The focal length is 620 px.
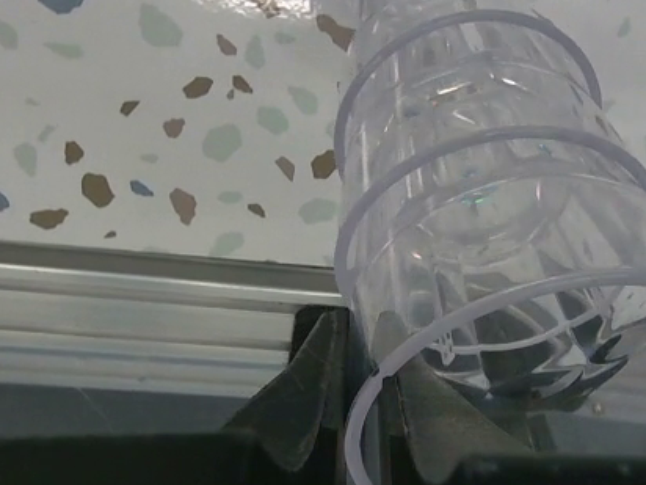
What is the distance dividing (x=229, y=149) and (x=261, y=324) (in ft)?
0.358

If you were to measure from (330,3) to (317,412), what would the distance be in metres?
0.208

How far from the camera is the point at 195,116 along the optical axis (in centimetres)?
28.3

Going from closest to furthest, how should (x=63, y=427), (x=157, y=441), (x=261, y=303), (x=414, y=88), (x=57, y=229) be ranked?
(x=157, y=441)
(x=414, y=88)
(x=57, y=229)
(x=261, y=303)
(x=63, y=427)

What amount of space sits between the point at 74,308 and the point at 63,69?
0.134 meters

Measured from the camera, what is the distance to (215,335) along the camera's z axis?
0.358 m

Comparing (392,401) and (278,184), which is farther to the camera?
(278,184)

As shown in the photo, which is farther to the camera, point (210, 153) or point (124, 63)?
point (210, 153)

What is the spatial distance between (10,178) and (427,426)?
0.908 feet

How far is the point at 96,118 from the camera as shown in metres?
0.283

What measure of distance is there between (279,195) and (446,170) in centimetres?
18.0

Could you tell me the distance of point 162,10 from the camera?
0.838 feet

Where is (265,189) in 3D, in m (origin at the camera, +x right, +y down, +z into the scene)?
(-0.027, -0.026, 0.306)

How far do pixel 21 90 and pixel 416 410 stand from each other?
9.91 inches

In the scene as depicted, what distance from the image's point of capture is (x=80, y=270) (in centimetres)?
32.9

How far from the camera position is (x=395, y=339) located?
0.361ft

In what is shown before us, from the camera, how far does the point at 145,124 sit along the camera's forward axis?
0.935 ft

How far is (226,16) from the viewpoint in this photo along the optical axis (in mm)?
257

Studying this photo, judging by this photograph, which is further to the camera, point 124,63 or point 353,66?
point 124,63

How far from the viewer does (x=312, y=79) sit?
0.273 meters

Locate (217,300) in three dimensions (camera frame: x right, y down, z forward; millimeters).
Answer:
(-57, 32, 343)

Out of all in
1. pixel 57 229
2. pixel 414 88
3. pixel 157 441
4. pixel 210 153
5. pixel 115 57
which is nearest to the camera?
pixel 157 441

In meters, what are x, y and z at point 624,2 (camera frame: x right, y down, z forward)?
(0.129, -0.103, 0.255)
